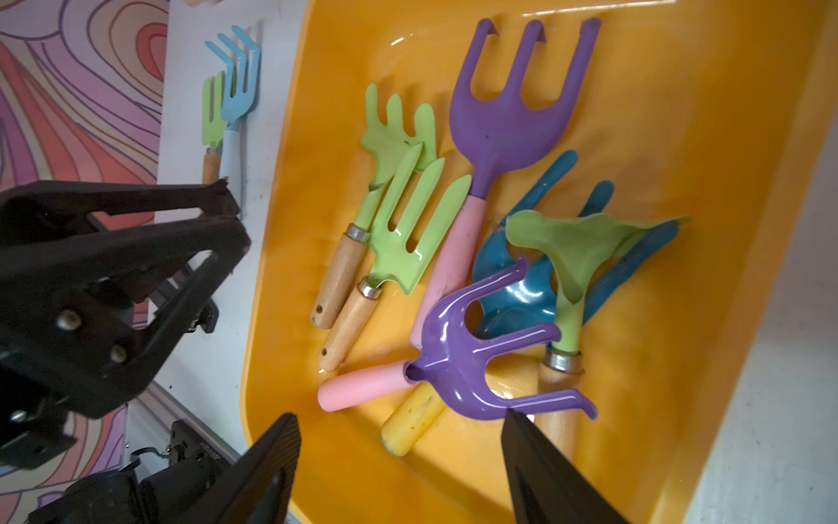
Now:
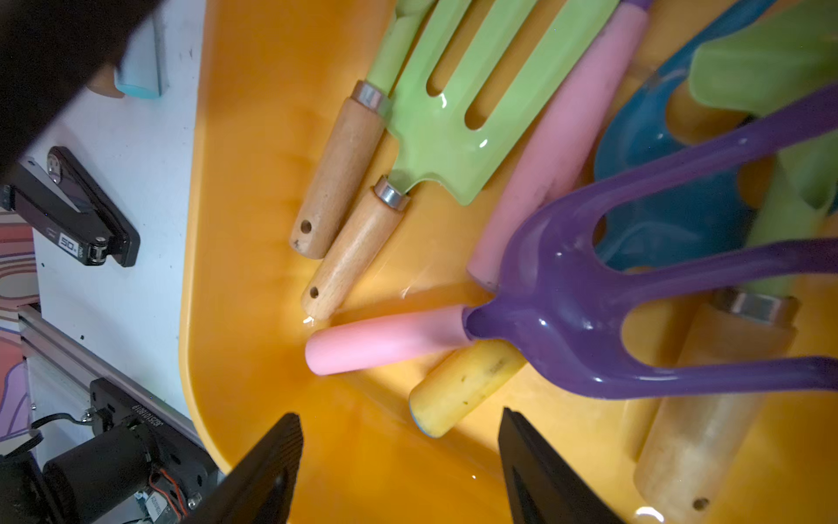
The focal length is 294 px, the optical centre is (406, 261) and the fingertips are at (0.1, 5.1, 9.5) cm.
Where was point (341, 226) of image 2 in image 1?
[340, 309]
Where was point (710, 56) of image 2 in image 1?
[514, 221]
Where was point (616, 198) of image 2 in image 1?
[473, 296]
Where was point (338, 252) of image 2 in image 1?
[338, 325]
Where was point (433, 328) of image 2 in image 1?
[389, 376]
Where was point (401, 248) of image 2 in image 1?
[377, 323]
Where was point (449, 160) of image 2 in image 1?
[401, 268]
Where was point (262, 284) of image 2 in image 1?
[293, 346]
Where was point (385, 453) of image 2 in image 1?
[369, 473]
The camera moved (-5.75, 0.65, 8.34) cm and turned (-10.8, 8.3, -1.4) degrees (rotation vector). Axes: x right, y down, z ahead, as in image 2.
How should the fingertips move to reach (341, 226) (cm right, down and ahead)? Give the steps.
Same point in image 1: (340, 309)
Lens distortion: small
Corrected for the turn = (340, 309) rotated by (10.8, -8.3, 1.4) degrees = (294, 252)
Shift in x = 294 − 341 = -47 px
Pixels from centre = 294 − 406 = -112 px
Depth = (focal length × move right − pixels from centre × move ahead) / shift = (294 × (-5.75) − (-112) × 8.34) / (-47) = (-1690.5 − (-934.08)) / (-47) = -756.42 / (-47) = 16.1 cm
Right of the camera = (x − centre x) × depth / focal length = (341 − 406) × 16.1 / 294 = -3.6 cm
Down from the camera = (y − centre y) × depth / focal length = (226 − 261) × 16.1 / 294 = -1.9 cm
Offset = (right, down, depth) − fingertips = (-3.6, -1.9, 16.1) − (0.1, 5.1, 9.5) = (-3.7, -7.0, 6.6) cm
Would the fingertips close on that exact spot? no
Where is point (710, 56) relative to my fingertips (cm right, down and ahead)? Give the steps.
Same point in image 1: (514, 221)
Lens distortion: small
Corrected for the turn = (514, 221) rotated by (10.8, -8.3, 1.4) degrees = (473, 167)
Shift in x = 473 − 710 = -237 px
Pixels from centre = 473 − 406 = 67 px
Depth = (focal length × move right − pixels from centre × move ahead) / shift = (294 × (-5.75) − 67 × 8.34) / (-237) = (-1690.5 − 558.78) / (-237) = -2249.28 / (-237) = 9.5 cm
Right of the camera ≈ 9.9 cm
Down from the camera ≈ -6.2 cm
Offset = (right, down, depth) − fingertips = (9.9, -6.2, 9.5) − (0.1, 5.1, 9.5) = (9.8, -11.3, 0.0) cm
Would the fingertips close on that exact spot? no
